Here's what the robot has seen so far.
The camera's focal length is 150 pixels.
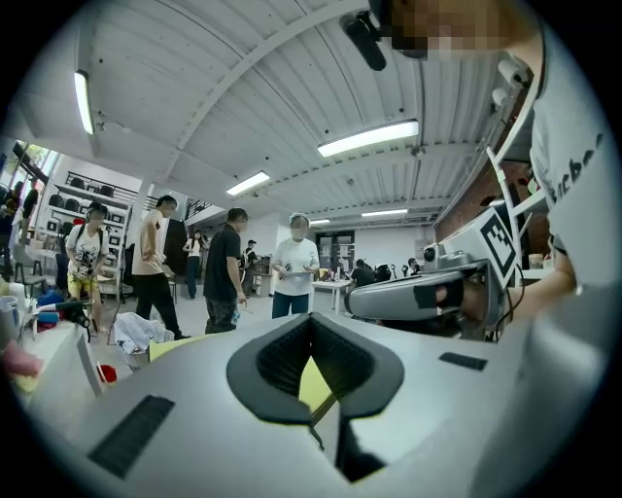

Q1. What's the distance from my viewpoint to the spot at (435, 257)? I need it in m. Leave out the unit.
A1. 0.14

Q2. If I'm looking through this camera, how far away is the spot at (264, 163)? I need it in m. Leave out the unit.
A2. 2.45

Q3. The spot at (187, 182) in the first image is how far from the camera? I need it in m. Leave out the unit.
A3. 2.85

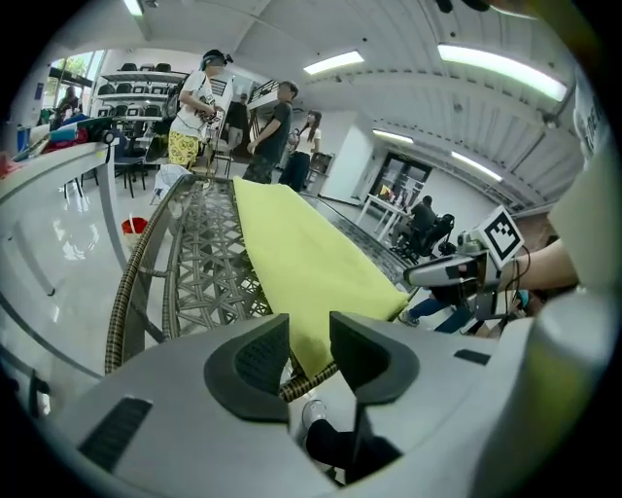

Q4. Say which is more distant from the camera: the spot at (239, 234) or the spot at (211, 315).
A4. spot at (239, 234)

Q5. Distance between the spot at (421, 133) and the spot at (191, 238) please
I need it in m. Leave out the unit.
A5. 4.66

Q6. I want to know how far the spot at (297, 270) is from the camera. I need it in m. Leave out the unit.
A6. 0.22

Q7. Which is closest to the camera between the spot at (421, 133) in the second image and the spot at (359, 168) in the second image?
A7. spot at (421, 133) in the second image

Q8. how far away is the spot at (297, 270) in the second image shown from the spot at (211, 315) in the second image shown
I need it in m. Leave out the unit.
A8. 0.13

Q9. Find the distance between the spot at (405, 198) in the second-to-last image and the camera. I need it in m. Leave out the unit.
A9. 3.31

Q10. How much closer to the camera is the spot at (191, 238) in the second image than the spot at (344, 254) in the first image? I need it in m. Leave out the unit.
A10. 5.08

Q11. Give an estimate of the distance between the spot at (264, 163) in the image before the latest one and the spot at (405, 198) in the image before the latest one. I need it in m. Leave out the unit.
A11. 3.46

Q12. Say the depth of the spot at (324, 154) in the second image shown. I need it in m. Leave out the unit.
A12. 3.79

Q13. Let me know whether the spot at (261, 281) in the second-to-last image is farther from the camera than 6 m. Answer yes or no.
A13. no

